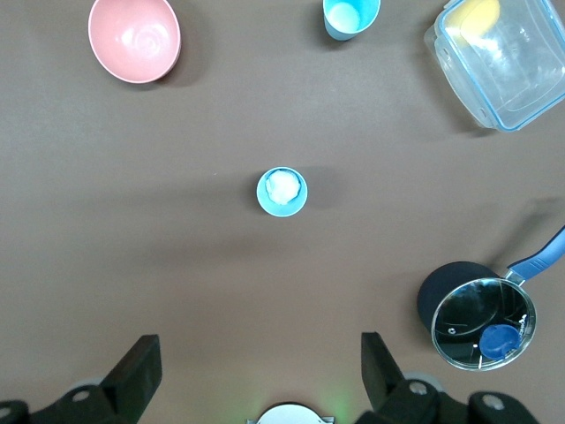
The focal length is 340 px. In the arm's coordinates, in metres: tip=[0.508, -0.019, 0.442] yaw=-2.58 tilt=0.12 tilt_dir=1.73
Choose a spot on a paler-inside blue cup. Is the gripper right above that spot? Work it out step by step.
Paler-inside blue cup: at (282, 191)
Going straight down, the gripper lands at: (287, 193)
Error right in the image: about -0.007 m
Error up in the image: about 0.003 m
Image right, in the arm's axes = (cos(yaw), sin(yaw)) = (cos(-2.58), sin(-2.58)) = (-0.846, -0.533)
Image up, in the arm's axes = (-sin(yaw), cos(yaw)) = (0.533, -0.846)
Move = error right * image right + error up * image up = -0.007 * (-0.846, -0.533) + 0.003 * (0.533, -0.846) = (0.008, 0.001) m
Goal = tip + move = (0.508, -0.019) + (0.008, 0.001) = (0.516, -0.018) m
Length of the move = sqrt(0.008^2 + 0.001^2) = 0.008 m
Lined up (within 0.02 m)? 0.008 < 0.02, so yes
